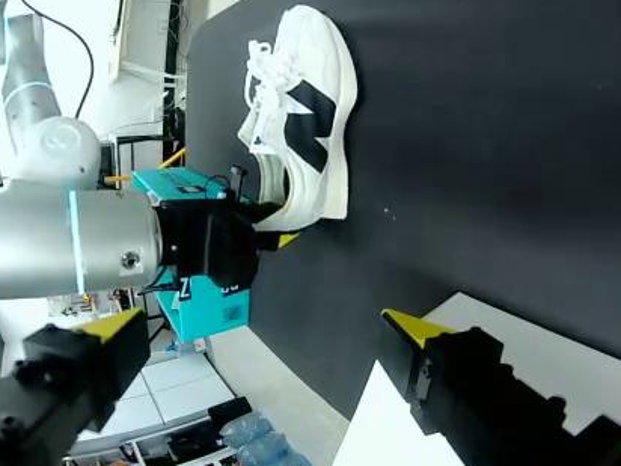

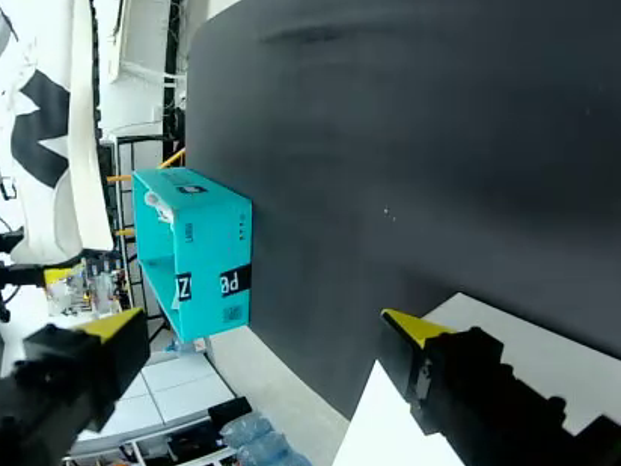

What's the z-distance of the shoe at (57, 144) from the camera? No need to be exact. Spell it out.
nineteen centimetres
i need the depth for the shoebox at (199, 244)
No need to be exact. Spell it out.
fifty-four centimetres
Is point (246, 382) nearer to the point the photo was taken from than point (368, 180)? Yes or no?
no
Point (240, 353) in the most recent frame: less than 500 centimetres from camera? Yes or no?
yes
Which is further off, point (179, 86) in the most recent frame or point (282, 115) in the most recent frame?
point (179, 86) in the most recent frame
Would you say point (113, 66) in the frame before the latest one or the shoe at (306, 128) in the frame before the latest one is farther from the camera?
point (113, 66) in the frame before the latest one
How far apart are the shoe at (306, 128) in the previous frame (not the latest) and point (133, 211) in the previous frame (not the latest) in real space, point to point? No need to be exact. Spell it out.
twenty-one centimetres
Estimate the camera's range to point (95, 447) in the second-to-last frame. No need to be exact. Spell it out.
one hundred ninety-seven centimetres
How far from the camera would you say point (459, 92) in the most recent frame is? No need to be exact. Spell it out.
twenty-seven centimetres
